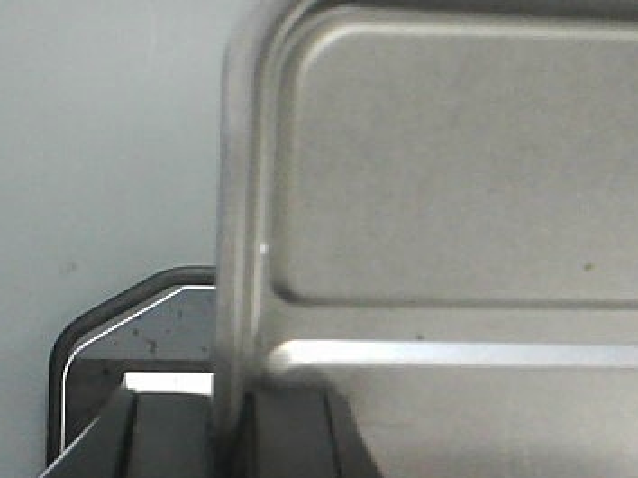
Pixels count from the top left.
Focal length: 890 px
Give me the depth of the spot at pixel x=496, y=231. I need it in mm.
138

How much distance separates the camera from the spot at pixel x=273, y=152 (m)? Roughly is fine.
0.13

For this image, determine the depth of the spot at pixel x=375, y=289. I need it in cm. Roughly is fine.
13

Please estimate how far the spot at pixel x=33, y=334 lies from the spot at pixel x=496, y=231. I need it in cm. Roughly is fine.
93

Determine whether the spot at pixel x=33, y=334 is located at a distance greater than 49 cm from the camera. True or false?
true

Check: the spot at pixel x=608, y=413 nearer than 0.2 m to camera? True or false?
true

